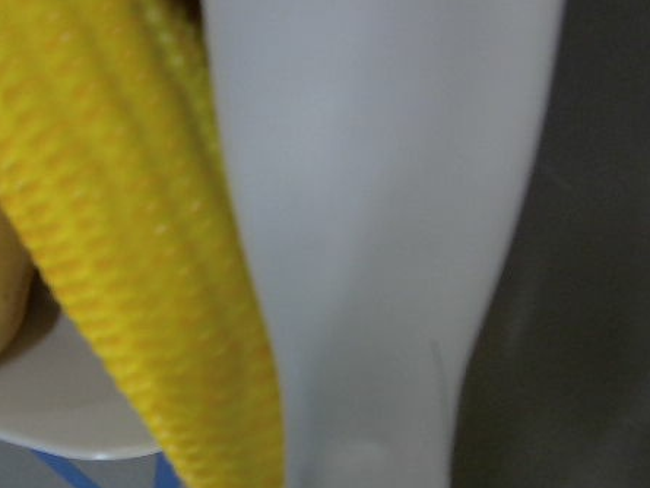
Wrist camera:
Estimate the depth separation of point column 640, row 460 relative to point column 398, row 174. (in mm)
24 mm
distance from point column 398, row 174 to point column 392, row 402? (in mm)
33 mm
need distance point column 316, row 237 to point column 640, row 460
(in mm)
69 mm
